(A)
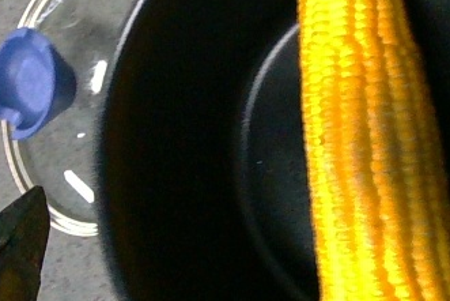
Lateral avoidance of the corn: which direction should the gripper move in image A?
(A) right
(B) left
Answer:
B
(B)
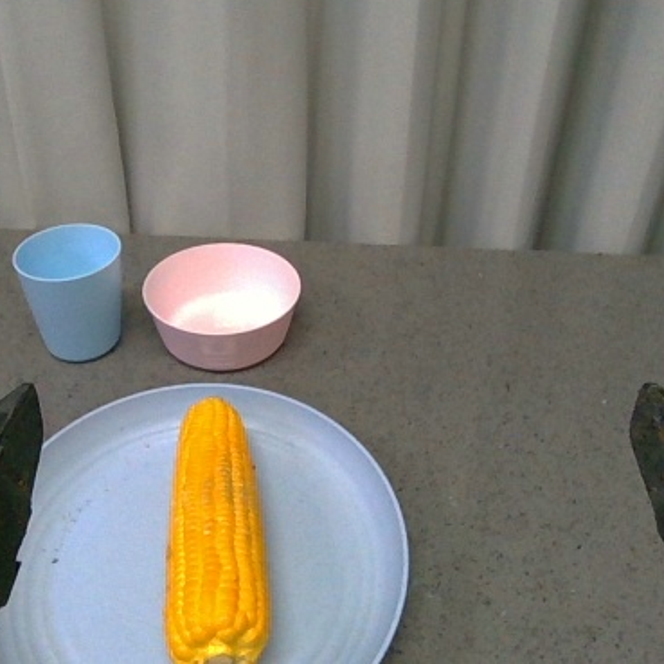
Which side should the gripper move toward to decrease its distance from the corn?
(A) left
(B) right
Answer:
A
